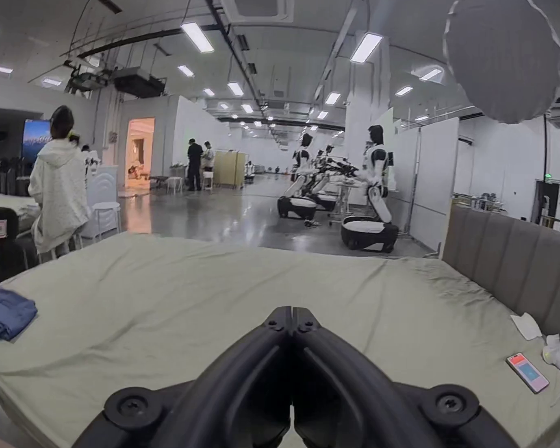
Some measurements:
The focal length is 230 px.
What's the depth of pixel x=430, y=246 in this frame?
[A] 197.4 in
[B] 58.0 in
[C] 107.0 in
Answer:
C
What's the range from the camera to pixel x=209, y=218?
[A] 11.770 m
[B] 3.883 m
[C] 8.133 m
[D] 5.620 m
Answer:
B
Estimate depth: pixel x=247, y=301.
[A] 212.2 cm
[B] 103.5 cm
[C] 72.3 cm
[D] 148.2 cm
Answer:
C
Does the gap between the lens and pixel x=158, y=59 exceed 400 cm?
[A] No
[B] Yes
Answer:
B
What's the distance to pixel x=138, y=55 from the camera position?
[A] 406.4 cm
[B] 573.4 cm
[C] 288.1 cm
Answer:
B
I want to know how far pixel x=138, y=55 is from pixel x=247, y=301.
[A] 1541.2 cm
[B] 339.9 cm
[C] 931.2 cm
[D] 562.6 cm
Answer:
C
